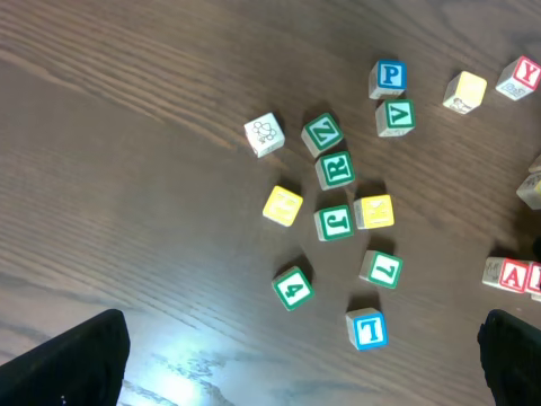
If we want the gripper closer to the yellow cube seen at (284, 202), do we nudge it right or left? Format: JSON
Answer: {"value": "left"}
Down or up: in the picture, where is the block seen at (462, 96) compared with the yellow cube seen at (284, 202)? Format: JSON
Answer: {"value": "up"}
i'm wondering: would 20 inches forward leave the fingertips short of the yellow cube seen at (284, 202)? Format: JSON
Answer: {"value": false}
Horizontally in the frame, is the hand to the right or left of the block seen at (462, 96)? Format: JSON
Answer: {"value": "left"}
